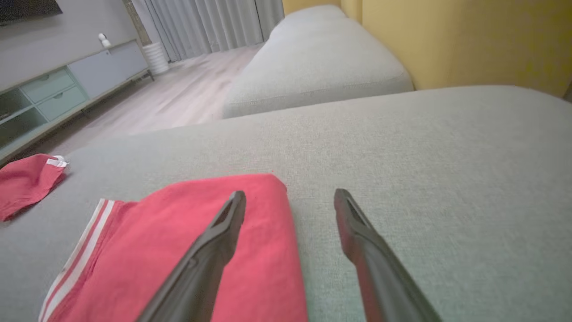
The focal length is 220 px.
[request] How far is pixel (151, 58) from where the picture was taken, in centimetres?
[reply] Its depth is about 290 centimetres.
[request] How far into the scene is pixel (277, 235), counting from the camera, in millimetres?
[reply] I'd estimate 179 millimetres.
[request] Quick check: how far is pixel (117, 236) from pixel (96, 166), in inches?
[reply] Estimated: 12 inches.
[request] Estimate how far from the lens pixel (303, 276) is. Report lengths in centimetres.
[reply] The camera is 18 centimetres from pixel (303, 276).
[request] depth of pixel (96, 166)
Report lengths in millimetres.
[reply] 406 millimetres or so.
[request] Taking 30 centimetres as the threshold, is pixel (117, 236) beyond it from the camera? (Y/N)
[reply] N
